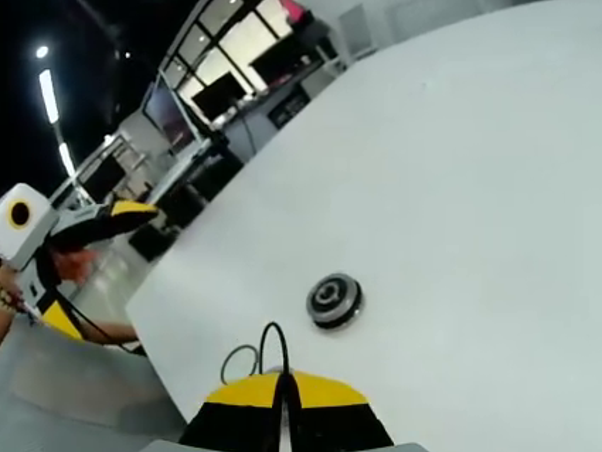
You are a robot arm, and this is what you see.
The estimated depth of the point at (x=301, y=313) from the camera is 9.7 inches.
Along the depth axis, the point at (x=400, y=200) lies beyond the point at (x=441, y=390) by 5.8 inches.
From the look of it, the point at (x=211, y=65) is 145.3 inches from the camera.
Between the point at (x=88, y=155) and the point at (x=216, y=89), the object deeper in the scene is the point at (x=88, y=155).
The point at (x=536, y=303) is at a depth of 5.1 inches.
